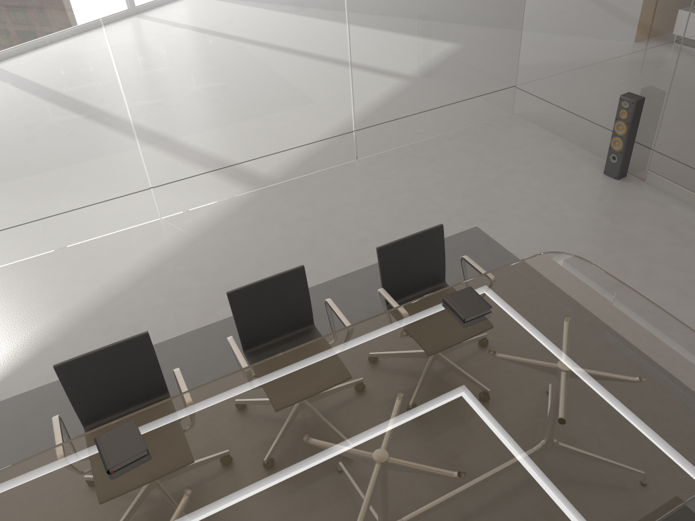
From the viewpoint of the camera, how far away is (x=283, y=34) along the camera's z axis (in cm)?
476

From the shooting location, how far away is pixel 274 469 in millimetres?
2244

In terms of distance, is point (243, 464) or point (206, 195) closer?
point (243, 464)

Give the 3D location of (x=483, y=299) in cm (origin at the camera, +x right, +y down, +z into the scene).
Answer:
(65, 19, 288)

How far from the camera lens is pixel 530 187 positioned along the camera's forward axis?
5.12 metres

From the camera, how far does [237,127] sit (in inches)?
196

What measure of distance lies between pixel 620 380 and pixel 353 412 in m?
1.10

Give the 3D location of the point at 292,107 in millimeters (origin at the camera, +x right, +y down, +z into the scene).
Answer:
(-471, -1303, 5125)

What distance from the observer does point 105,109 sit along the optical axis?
4.44 m

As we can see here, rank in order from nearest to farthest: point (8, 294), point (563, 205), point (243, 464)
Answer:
1. point (243, 464)
2. point (8, 294)
3. point (563, 205)

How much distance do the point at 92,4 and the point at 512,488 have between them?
155 inches

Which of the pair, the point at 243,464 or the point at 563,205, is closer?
the point at 243,464

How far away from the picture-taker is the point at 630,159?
5.06 metres

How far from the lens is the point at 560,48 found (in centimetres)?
544

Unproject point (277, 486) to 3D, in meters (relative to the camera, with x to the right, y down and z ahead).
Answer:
(-0.25, 0.82, 2.19)

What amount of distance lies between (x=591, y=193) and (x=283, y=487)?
3.84m

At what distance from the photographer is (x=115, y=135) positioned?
15.0 ft

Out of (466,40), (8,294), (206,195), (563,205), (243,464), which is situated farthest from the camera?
(466,40)

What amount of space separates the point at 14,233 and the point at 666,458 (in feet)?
14.8

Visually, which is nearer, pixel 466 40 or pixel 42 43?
pixel 42 43

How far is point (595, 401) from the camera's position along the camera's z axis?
240 centimetres

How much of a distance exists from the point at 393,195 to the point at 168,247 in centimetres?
191

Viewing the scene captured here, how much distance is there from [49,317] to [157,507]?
8.18ft
